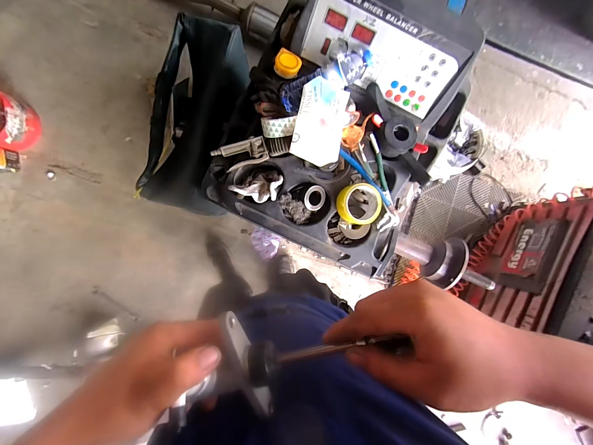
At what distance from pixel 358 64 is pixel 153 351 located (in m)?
0.637

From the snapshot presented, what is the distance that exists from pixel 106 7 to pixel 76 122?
64.9 centimetres

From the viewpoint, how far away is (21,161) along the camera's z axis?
1.286 metres

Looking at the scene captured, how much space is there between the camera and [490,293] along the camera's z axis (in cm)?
127.9

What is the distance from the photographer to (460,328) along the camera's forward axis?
197 millimetres

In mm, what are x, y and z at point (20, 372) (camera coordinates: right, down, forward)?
(-1291, 699, 1271)

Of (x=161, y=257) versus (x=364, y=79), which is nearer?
(x=364, y=79)

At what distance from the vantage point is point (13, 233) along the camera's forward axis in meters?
1.228

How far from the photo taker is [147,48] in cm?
140.7

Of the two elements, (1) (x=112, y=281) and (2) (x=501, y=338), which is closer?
(2) (x=501, y=338)

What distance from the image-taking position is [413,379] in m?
0.201

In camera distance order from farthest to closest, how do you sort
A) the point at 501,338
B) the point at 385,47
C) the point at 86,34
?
1. the point at 86,34
2. the point at 385,47
3. the point at 501,338

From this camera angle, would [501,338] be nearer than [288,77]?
Yes

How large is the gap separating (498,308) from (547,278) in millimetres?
230

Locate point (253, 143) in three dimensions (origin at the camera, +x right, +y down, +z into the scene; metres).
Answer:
(-0.096, -0.175, 0.603)

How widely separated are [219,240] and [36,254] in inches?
33.59

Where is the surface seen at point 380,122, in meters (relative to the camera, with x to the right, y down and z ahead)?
(0.193, -0.229, 0.622)

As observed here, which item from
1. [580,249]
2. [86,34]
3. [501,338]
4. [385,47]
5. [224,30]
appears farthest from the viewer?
[86,34]

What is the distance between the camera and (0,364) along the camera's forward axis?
4.038 feet

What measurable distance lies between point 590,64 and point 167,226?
2.818 metres

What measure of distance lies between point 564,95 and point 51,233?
289.5 cm

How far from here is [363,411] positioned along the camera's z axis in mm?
250

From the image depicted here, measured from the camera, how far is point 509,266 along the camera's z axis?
122.2 cm
